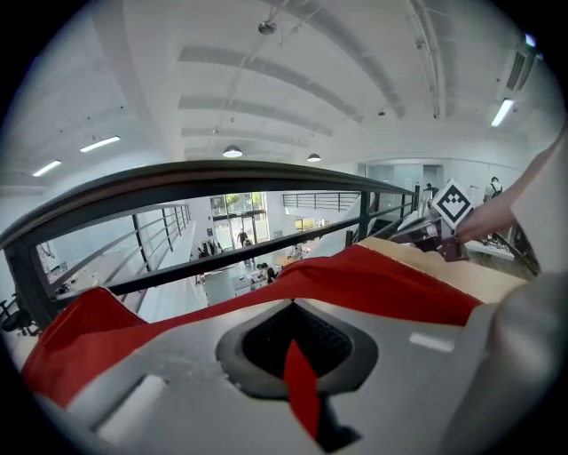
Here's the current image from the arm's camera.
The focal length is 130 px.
Question: How much distance separates the camera from the surface at 239,138?
Answer: 4.30m.

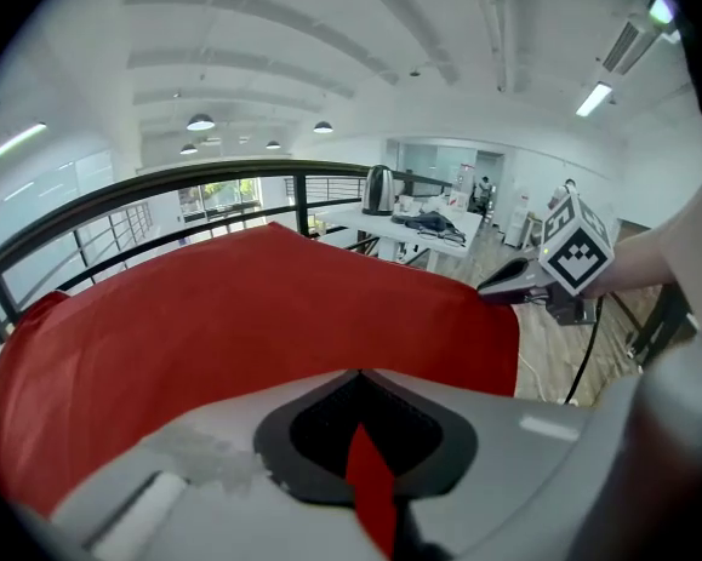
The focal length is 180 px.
Question: How much distance separates the camera from the surface at 376,213?
Answer: 0.78m.

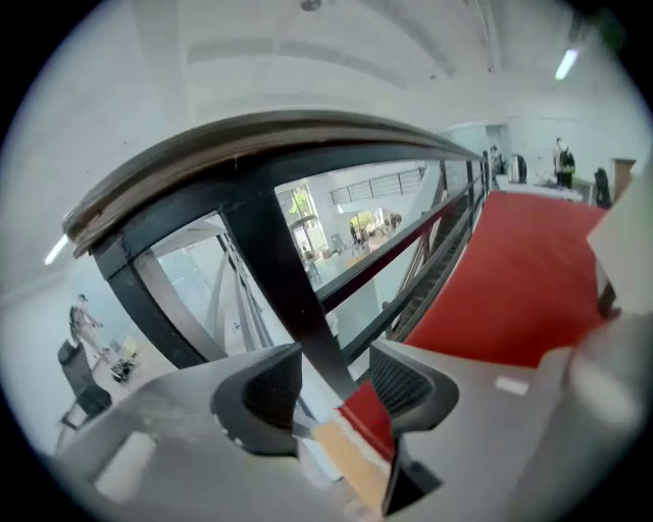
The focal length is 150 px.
Question: How much distance separates the camera from the surface at 469,322?
Answer: 0.15m.

